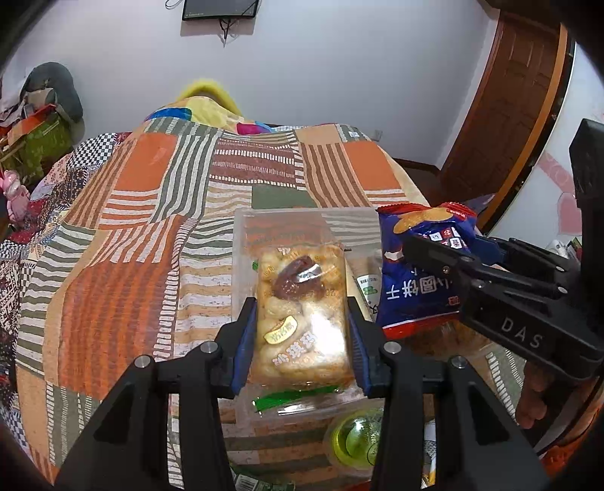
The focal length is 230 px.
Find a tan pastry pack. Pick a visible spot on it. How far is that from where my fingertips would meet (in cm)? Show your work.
Where the fingertips would meet: at (302, 304), depth ≈ 13.1 cm
Tan pastry pack: at (301, 294), depth ≈ 10.8 cm
Ahead = object depth - fingertip depth = 10.8 - 13.1 = -2.3 cm
Right of the fingertips ≈ -0.1 cm
Down from the fingertips ≈ -1.1 cm
Straight-line distance = √(ahead² + right² + down²) = √((-2.3)² + (-0.1)² + (-1.1)²) = 2.6 cm
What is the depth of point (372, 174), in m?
0.51
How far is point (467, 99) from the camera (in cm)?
137.6
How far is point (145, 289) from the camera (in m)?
0.21
